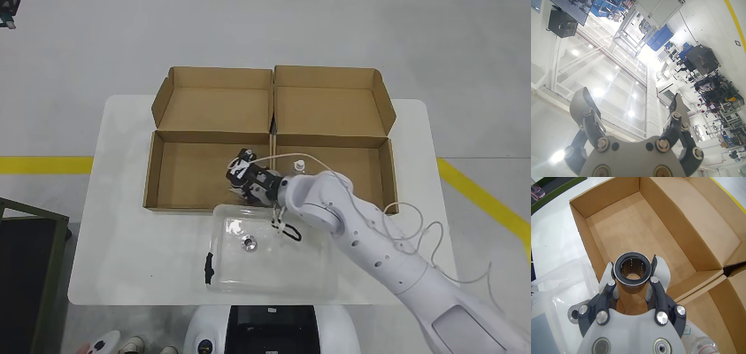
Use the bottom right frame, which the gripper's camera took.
The point at (709, 239) or the cardboard box at (635, 227), farther from camera?
=> the cardboard box at (635, 227)
The point at (568, 185) or the point at (582, 218), farther from camera?
=> the point at (568, 185)
The point at (561, 254) or the point at (619, 288), farther from camera?
=> the point at (561, 254)
I'd like the distance from the camera to the point at (642, 240).
=> 8.7 inches
Report the depth value at the point at (619, 186).
=> 8.4 inches
I'm wondering how far the cardboard box at (635, 227) is from the point at (568, 185).
=> 29.2 inches
Straight-line distance, the point at (642, 240) to the point at (582, 218)?
=> 7.4 inches
